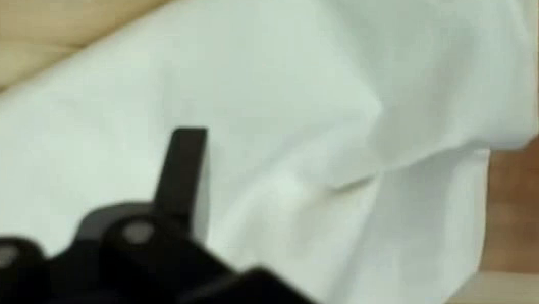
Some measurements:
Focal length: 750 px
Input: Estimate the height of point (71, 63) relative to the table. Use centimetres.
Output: 1.9cm
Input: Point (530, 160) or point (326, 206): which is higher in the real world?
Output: Point (326, 206)
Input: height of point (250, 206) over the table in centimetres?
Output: 3.2cm
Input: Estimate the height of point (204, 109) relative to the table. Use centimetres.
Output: 2.5cm
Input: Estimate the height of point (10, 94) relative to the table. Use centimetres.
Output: 1.8cm
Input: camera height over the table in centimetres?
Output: 38.5cm
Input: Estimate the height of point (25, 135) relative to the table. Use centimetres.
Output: 2.6cm
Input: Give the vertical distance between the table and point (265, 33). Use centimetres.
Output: 2.1cm
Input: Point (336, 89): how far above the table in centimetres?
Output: 3.1cm
